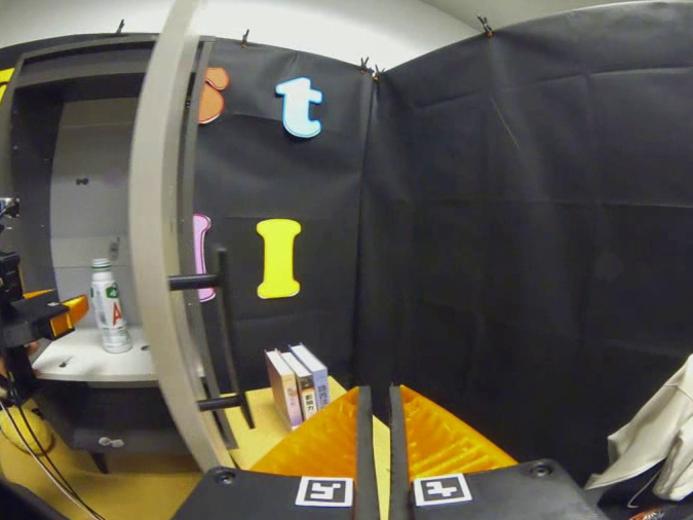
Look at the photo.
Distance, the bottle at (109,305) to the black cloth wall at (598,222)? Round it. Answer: 40 inches
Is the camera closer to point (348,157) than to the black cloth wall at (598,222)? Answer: no
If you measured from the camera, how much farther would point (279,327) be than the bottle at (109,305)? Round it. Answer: 17 inches
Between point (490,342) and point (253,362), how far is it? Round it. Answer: 28 inches
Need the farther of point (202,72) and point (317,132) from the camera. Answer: point (317,132)
